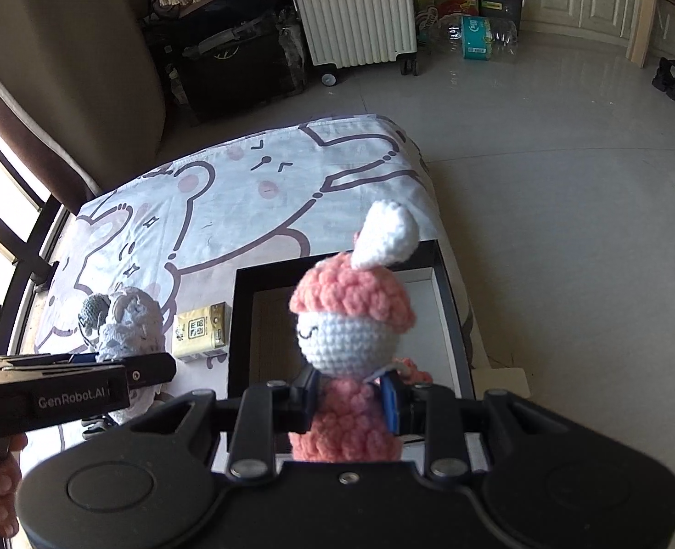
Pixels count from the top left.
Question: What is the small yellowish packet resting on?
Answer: The cartoon-print cloth

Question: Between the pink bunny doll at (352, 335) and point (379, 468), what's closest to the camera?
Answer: Point (379, 468)

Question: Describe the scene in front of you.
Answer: Your gripper is holding a pink and white crochet doll above an open box with a black rim, which rests on a surface covered with a cartoon-print cloth. Another gripper on the left is by a pale, fluffy-looking toy, near a small yellowish packet. Beyond are a shiny tiled floor, a brown curtain, dark bags and some luggage.

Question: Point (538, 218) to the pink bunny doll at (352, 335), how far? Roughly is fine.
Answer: About 63 centimeters

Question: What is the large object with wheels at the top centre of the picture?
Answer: A white suitcase

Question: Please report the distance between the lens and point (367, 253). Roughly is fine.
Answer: About 12 centimeters

